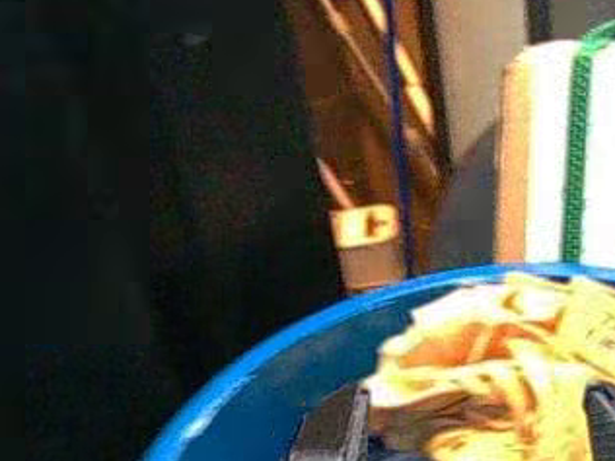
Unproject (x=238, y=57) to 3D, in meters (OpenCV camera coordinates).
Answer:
(-0.033, -0.087, 0.414)

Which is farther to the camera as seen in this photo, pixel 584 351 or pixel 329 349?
pixel 329 349

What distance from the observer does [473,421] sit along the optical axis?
1.176 feet

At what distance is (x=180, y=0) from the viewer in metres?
0.390

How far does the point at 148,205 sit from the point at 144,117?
41mm

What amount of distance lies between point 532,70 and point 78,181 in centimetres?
24.0

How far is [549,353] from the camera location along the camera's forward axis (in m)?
0.337

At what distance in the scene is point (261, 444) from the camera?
1.236ft

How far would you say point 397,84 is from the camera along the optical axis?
1.089 meters

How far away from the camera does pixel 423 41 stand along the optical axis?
101.5cm

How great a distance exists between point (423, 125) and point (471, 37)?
0.532 feet

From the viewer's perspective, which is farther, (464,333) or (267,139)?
(267,139)

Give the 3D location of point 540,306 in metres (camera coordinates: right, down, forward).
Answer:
(0.106, 0.034, 0.351)

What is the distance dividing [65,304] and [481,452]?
0.203 meters

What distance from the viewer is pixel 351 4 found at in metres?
1.172

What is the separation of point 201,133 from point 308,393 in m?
0.141

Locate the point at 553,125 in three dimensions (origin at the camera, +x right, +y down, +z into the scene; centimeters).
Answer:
(13.2, -5.7, 41.9)

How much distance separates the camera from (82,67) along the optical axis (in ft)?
1.207

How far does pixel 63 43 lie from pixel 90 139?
0.042 m

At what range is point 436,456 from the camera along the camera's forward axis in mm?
359

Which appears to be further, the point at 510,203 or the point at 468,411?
the point at 510,203
